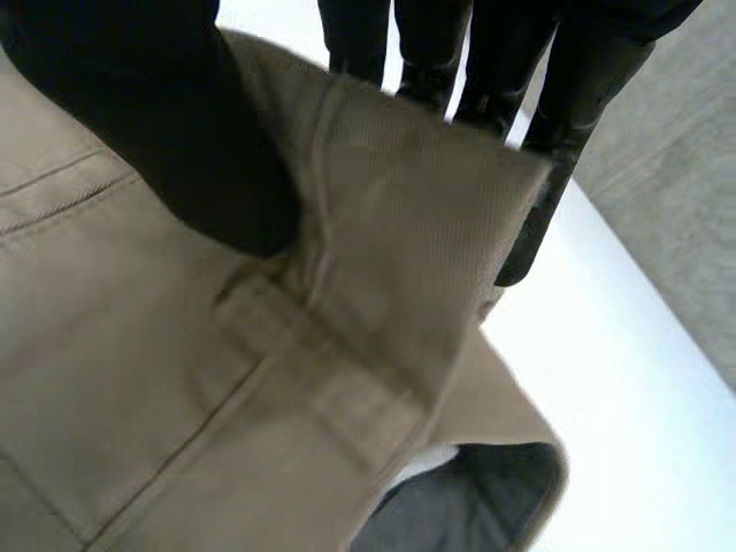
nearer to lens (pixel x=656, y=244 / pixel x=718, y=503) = pixel x=718, y=503
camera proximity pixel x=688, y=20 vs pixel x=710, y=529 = pixel x=710, y=529
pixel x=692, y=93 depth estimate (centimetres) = 52.6
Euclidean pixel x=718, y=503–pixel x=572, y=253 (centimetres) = 25.3
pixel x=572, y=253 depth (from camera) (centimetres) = 49.2
